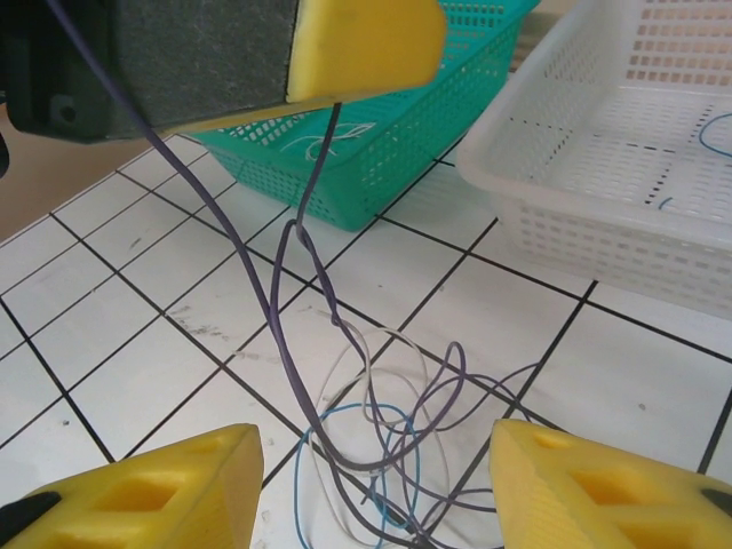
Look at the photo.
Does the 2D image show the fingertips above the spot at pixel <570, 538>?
yes

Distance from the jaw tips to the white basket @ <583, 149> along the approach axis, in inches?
15.0 inches

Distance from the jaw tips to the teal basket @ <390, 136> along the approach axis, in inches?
12.7 inches

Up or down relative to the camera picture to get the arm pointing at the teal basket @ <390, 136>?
up

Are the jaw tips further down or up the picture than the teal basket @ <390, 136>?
down

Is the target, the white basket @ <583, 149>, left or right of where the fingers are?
right

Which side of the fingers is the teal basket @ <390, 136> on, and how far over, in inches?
right 0.7 inches

